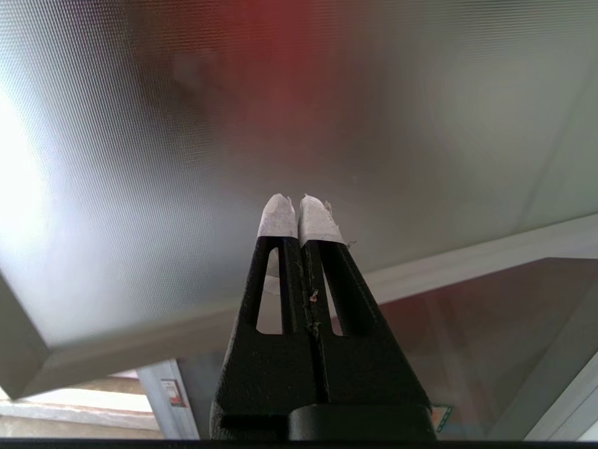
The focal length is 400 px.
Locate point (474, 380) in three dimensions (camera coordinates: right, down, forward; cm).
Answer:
(23.8, 21.4, 56.9)

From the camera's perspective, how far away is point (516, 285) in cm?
44.9

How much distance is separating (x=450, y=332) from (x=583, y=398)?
0.741 ft

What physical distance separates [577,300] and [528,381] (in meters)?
0.168

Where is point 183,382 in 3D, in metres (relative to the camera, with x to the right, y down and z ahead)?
(-0.180, 0.244, 0.603)

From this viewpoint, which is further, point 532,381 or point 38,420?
point 38,420

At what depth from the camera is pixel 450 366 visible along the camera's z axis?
550mm

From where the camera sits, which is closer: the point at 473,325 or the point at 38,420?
the point at 473,325

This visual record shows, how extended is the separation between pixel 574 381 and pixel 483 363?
121 mm

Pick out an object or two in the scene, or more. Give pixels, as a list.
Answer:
- door [172, 156]

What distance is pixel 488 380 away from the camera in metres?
0.570

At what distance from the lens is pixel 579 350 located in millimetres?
519

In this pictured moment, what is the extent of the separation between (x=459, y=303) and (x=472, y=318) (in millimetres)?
33

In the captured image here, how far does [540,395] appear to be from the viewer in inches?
23.22

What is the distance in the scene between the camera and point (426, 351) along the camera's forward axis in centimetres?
52.9

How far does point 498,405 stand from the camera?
24.08 inches

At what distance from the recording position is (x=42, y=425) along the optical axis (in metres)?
1.105
